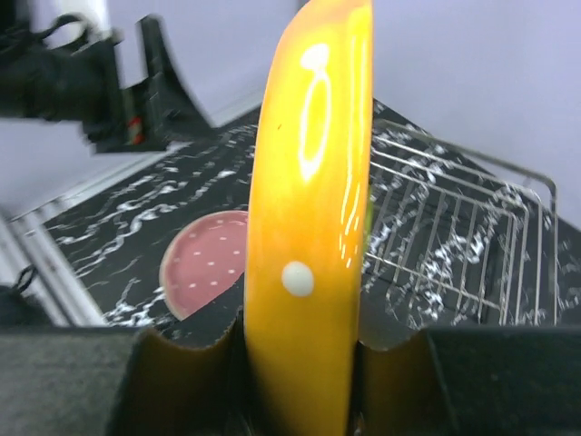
depth to point column 69, row 99: 27.6cm
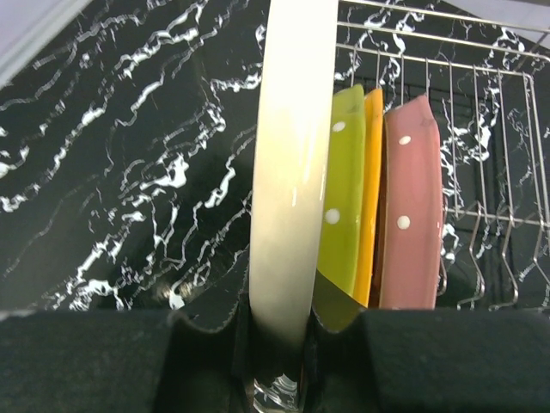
depth to point column 452, row 59: 44.0cm
